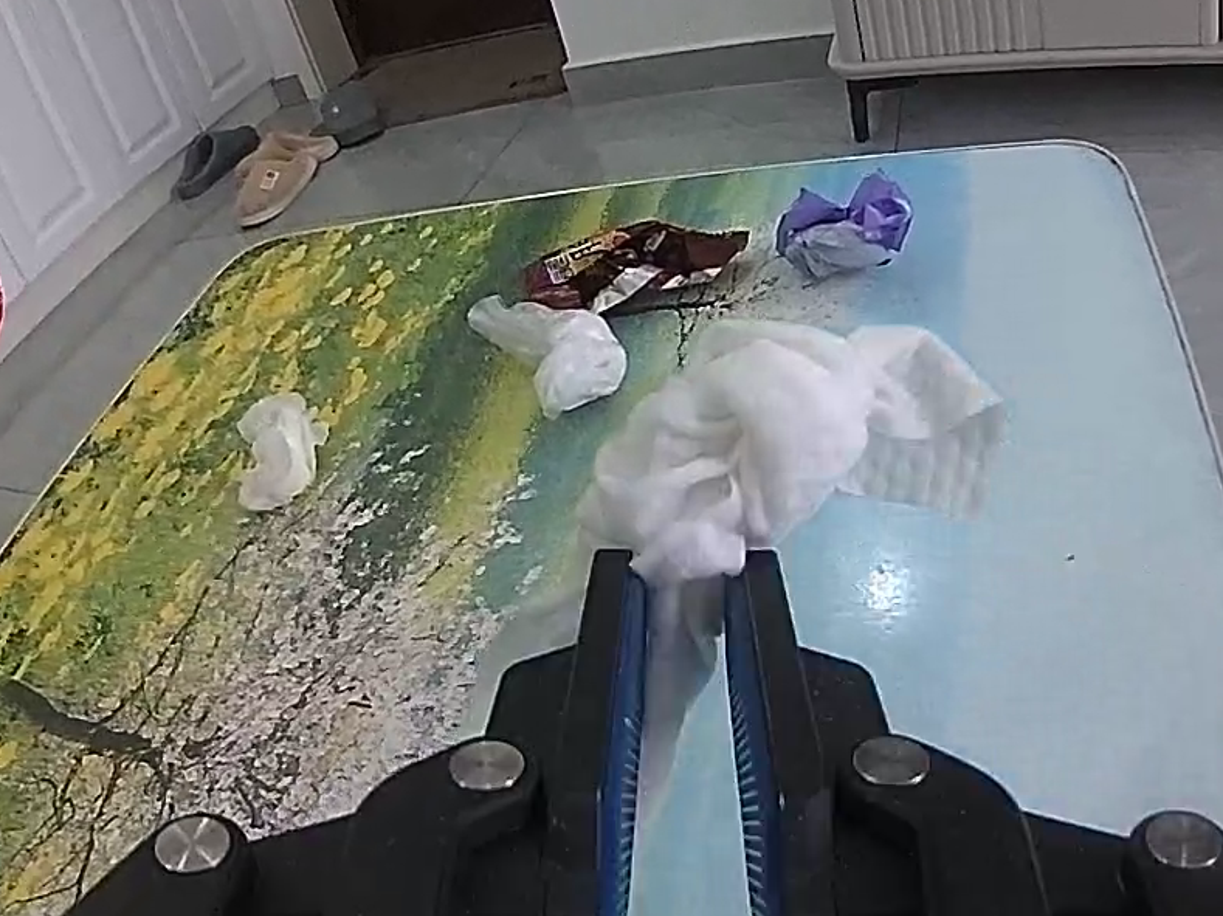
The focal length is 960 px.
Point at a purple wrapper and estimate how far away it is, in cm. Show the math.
Position in the image: (848, 223)
Endpoints: (773, 244), (914, 211)
Span in the image = √((914 - 773)² + (244 - 211)²) = 145 px
Physical span ≈ 6.6 cm
Depth = focal length · physical span / span in the image = 960 · 6.6 / 145 = 43.7 cm
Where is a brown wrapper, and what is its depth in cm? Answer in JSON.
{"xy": [628, 262], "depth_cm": 45.2}
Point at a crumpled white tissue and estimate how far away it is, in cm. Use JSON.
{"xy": [775, 437], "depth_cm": 12.0}
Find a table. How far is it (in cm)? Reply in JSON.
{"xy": [1023, 654], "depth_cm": 26.4}
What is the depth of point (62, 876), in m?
0.256
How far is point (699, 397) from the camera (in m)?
0.128
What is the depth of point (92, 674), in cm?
34.0
